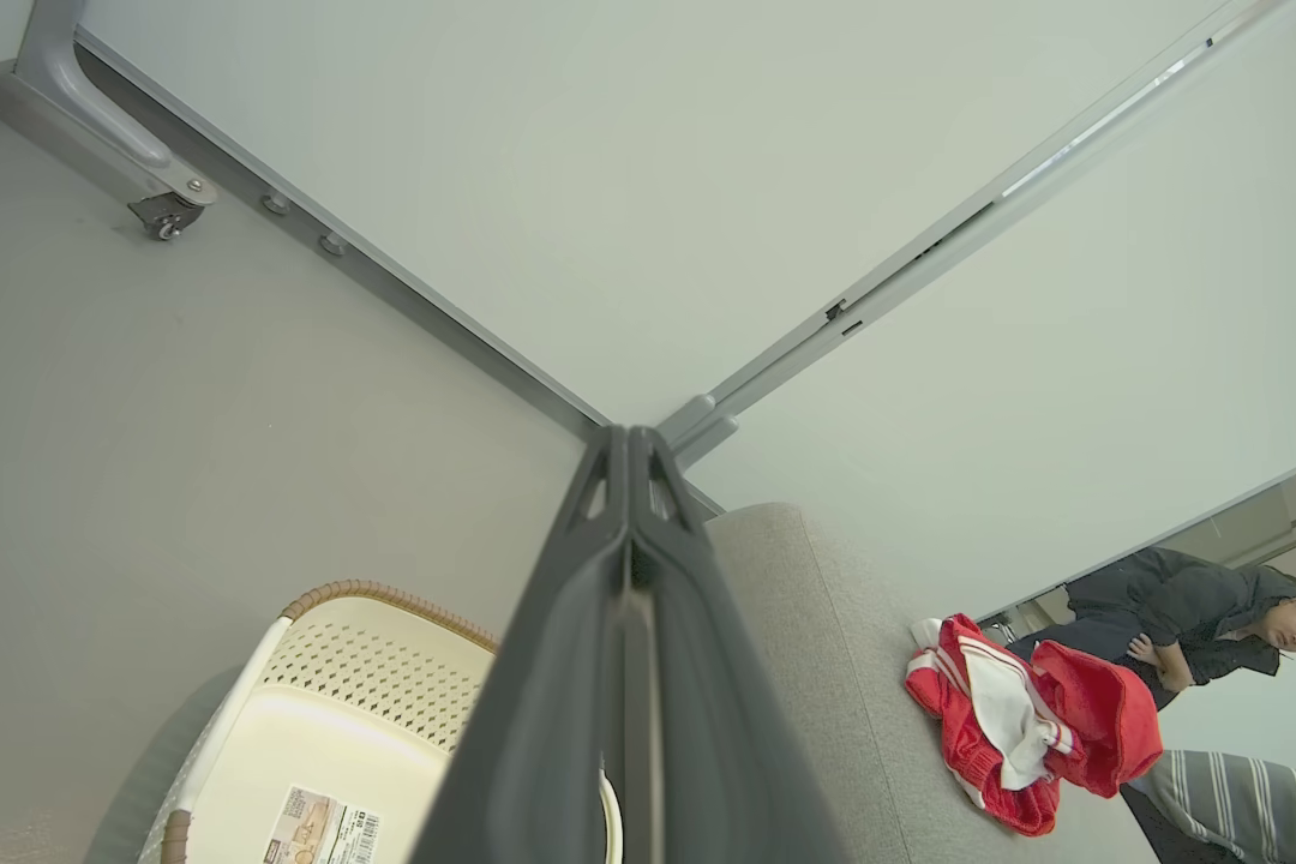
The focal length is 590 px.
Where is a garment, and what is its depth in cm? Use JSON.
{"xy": [1054, 721], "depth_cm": 50.7}
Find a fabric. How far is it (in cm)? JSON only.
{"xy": [829, 610], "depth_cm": 59.8}
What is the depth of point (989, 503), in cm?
116.9
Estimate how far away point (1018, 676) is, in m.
0.53
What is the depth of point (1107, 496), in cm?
116.2
